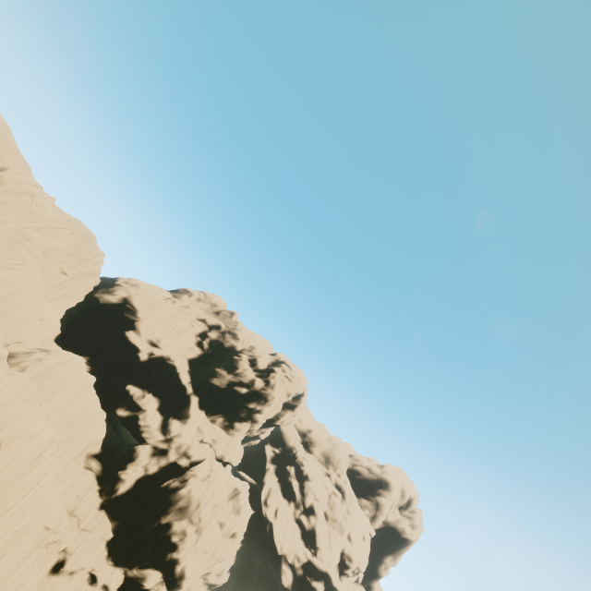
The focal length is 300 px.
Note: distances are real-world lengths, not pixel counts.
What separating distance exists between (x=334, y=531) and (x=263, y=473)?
53.3ft

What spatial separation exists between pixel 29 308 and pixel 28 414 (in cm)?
1154

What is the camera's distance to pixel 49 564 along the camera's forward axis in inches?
1088

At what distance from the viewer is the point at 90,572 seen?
31.0 metres

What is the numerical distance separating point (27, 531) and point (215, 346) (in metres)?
33.9

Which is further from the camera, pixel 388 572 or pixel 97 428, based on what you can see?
pixel 388 572

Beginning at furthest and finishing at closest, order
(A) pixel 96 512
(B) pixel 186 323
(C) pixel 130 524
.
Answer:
(B) pixel 186 323, (C) pixel 130 524, (A) pixel 96 512

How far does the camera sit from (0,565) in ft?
74.4

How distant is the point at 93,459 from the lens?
34.7 metres

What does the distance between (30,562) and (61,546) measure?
2.75 m

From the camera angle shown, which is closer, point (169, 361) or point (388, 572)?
point (169, 361)

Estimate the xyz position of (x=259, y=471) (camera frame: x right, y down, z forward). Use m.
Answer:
(-7.32, 36.24, 60.88)

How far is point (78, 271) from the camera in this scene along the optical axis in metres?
42.8

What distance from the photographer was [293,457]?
6400 centimetres

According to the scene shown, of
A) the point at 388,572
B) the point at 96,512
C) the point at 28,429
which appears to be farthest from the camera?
the point at 388,572

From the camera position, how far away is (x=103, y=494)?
109 ft

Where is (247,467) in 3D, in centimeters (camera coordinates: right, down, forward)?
(-1010, 3659, 6278)

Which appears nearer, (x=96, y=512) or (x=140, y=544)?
(x=96, y=512)

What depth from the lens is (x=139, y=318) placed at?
47406 mm

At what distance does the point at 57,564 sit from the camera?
28328 millimetres

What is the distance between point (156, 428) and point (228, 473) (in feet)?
39.3

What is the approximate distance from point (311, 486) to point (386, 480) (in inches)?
1234

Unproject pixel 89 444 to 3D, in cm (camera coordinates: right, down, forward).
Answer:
(-2373, 1714, 3397)
